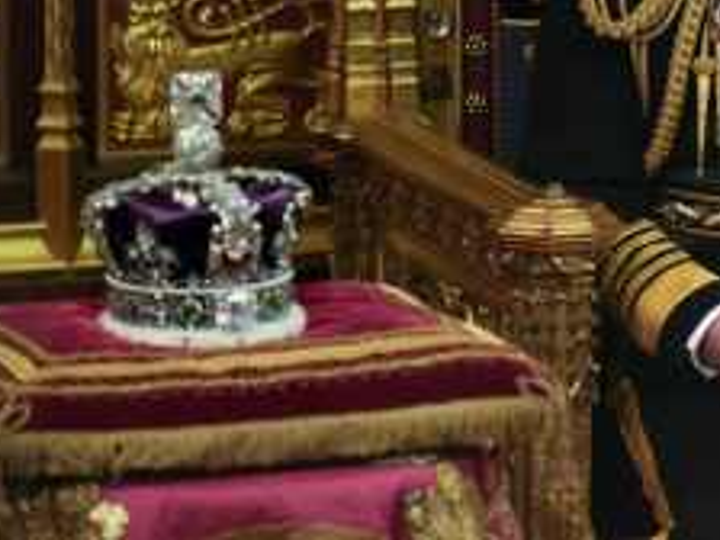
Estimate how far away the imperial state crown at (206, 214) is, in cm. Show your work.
Edge pixels: (201, 68), (199, 346)
Actual span: about 33.7 cm
Apparent span = sqrt((201 - 199)^2 + (346 - 68)^2) = 278 px
Focal length: about 11040 px
Distance from the camera = focal length * actual span / apparent span = 11040 * 33.7 / 278 = 1338.3 cm
